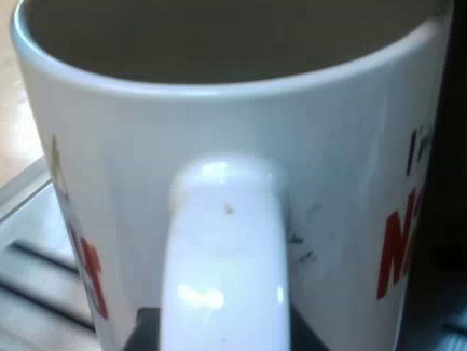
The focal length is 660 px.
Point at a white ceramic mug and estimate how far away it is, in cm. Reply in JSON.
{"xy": [253, 91], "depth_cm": 10.2}
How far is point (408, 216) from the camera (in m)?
0.140
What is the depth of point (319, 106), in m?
0.106
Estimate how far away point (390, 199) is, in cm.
12.8
